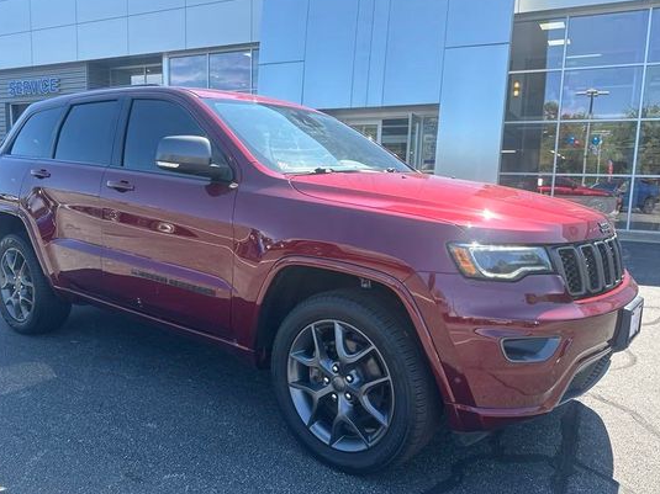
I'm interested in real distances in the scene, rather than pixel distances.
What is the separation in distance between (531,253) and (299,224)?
1063mm

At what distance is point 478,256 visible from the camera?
2389 mm

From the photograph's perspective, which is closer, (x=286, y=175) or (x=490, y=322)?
(x=490, y=322)

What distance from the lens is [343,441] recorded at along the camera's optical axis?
2825 mm

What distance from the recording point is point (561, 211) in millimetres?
2914

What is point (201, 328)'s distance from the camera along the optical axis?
3298 millimetres

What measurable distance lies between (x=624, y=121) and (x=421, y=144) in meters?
4.62

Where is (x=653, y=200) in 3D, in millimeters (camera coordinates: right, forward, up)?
(7341, 13255, 1062)

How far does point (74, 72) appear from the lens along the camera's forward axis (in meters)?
21.1

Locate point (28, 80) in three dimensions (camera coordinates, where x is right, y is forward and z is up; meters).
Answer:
(-11.85, 22.48, 6.55)

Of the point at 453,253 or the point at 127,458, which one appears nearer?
the point at 453,253

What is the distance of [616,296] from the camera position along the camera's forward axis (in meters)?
2.78

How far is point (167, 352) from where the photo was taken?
433cm

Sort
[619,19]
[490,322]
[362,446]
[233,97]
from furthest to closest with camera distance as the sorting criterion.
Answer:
[619,19] → [233,97] → [362,446] → [490,322]

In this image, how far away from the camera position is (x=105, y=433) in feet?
10.2

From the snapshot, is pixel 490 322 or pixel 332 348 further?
pixel 332 348

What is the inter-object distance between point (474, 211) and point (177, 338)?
2918mm

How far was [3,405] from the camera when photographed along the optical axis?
11.1 ft

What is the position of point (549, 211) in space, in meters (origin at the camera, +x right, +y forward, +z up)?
(1.07, 2.84, 0.17)

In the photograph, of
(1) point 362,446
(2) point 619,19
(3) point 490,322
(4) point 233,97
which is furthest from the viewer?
(2) point 619,19

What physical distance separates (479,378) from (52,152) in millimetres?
3615

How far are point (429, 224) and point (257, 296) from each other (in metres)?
1.00

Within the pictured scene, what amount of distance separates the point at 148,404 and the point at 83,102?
2.33 metres
